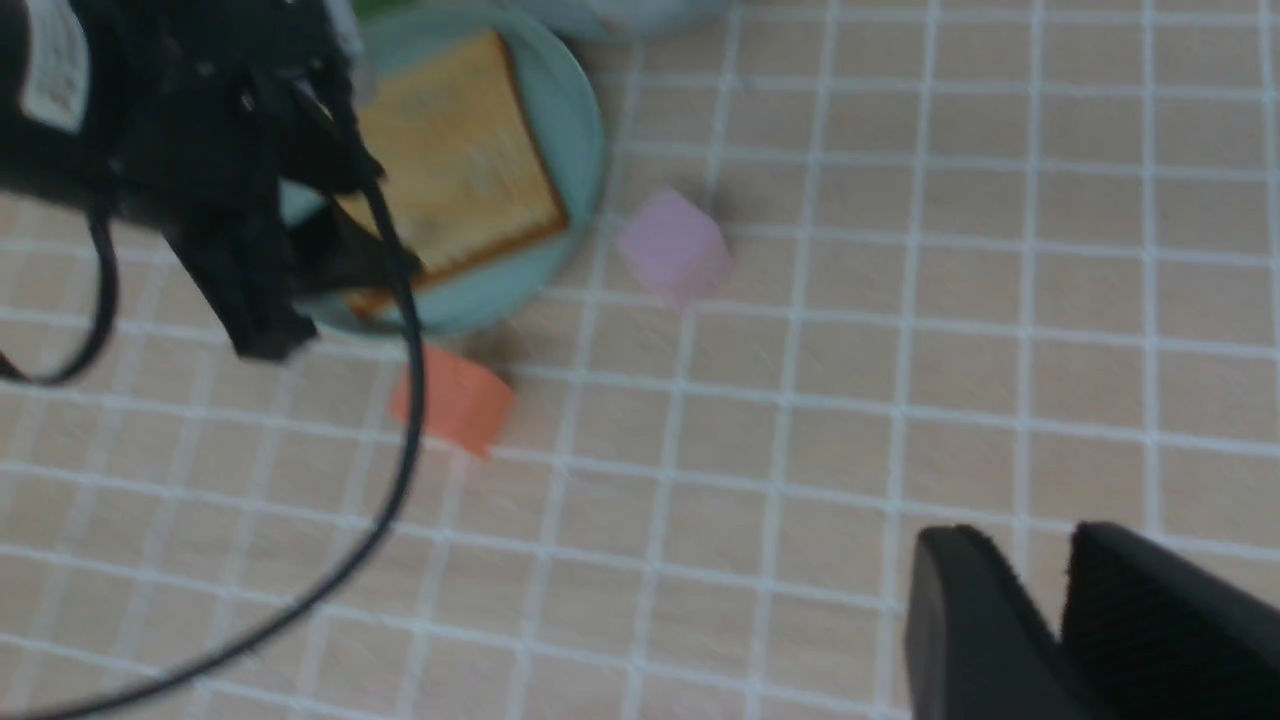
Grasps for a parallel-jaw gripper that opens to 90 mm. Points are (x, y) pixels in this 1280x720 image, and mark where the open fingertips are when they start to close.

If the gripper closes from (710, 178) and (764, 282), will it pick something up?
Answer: No

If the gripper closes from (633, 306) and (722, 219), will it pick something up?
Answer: Yes

